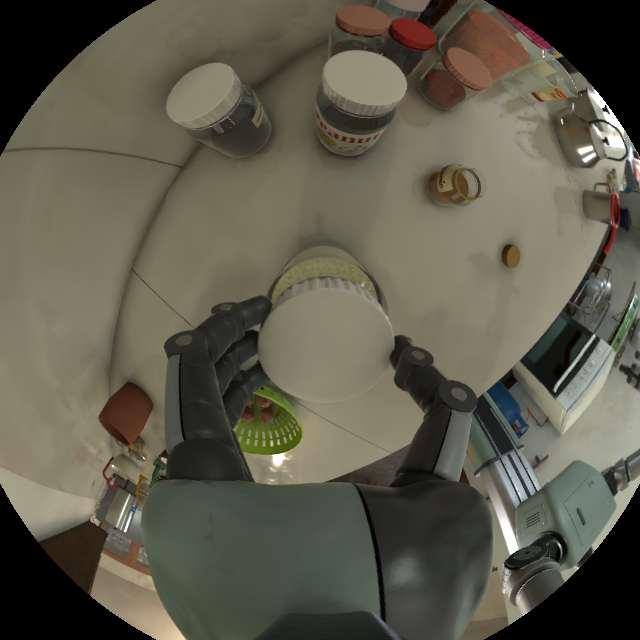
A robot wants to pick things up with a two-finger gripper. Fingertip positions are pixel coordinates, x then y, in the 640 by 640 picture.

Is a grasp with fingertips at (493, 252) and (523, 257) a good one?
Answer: Yes

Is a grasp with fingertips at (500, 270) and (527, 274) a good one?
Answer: No

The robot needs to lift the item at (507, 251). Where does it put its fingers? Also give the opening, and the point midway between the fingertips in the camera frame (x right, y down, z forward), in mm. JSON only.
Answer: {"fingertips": [[505, 272], [512, 238]], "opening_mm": 61, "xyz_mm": [314, -107, 251]}

